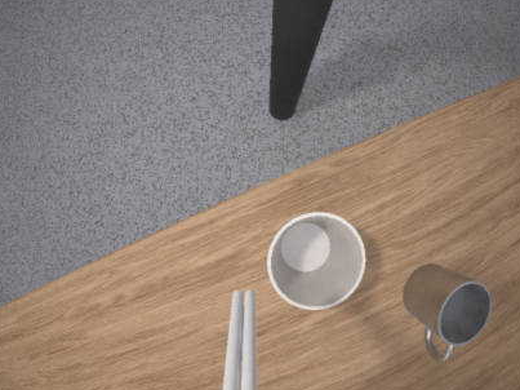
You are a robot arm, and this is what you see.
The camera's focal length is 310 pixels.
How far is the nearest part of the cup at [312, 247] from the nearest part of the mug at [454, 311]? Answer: 9.4 centimeters
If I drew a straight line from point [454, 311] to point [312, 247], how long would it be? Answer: 20.1 centimeters
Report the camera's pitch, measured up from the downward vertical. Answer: 1°
